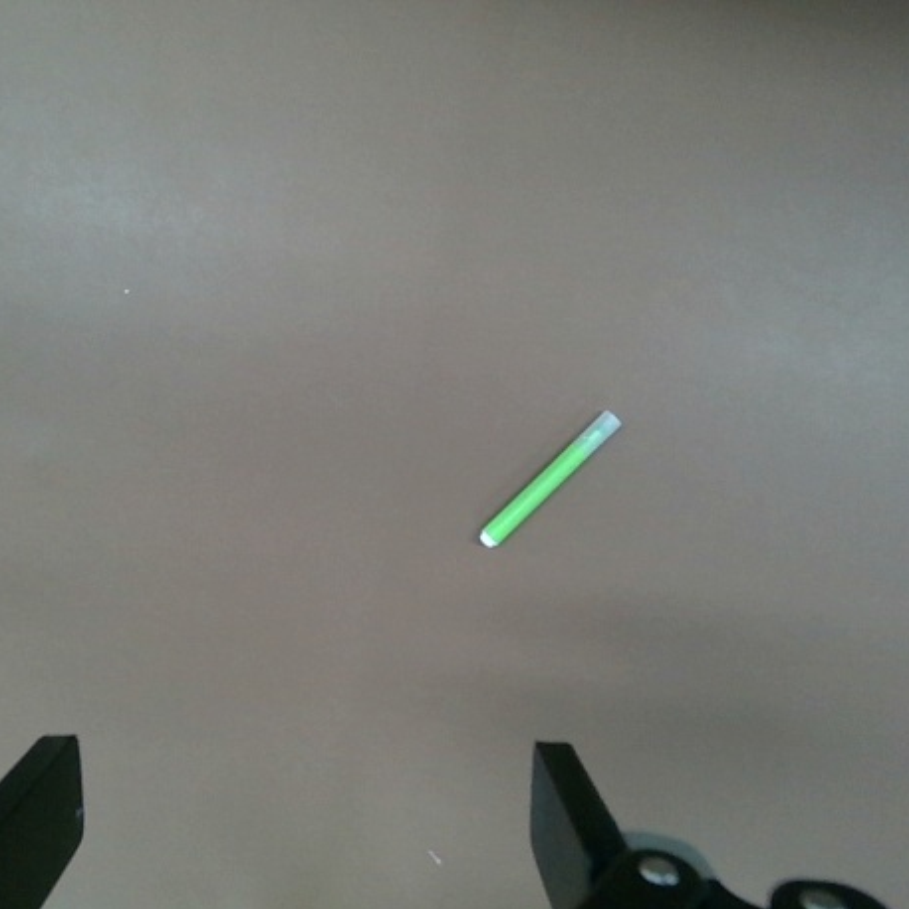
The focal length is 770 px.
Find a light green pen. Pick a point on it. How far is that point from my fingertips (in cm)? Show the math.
Where the fingertips would meet: at (315, 759), depth ≈ 16.4 cm
Light green pen: at (562, 467), depth ≈ 56.3 cm
Ahead = object depth − fingertip depth = 56.3 − 16.4 = 39.9 cm
Right of the fingertips ≈ 15.5 cm
Down from the fingertips ≈ -6.9 cm
Distance = √(ahead² + right² + down²) = √(39.9² + 15.5² + (-6.9)²) = 43.4 cm
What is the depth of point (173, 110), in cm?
54.4
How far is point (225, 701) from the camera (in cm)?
61.0
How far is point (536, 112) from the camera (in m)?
0.535
